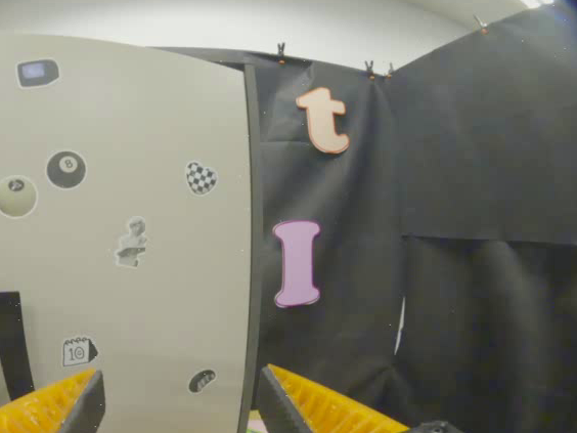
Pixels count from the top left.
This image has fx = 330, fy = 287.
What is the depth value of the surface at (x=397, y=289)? About 1.270 m
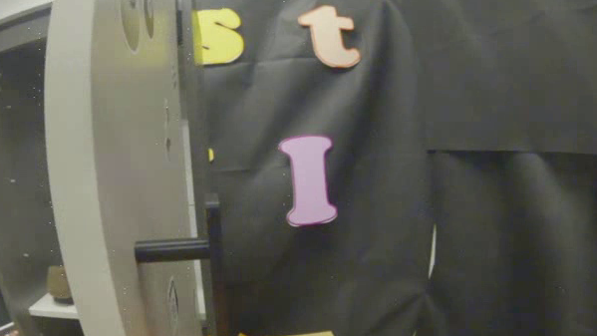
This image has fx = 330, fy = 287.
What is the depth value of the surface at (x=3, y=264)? About 0.178 m
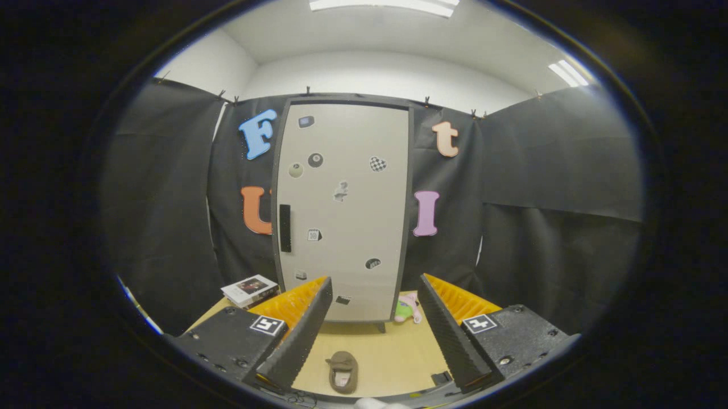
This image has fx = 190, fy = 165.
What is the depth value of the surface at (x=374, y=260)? About 0.534 m
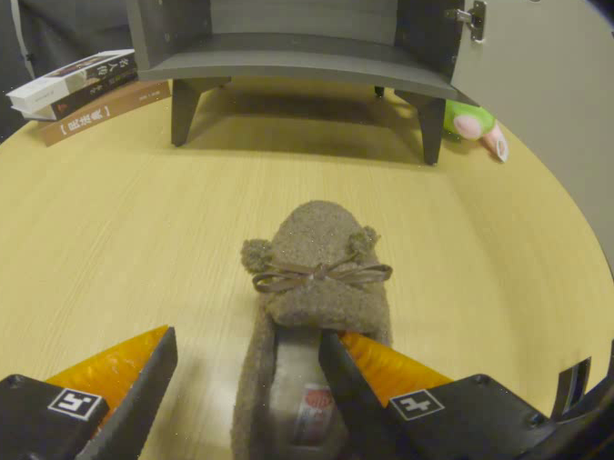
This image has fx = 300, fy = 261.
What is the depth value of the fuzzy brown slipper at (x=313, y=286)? About 0.138 m
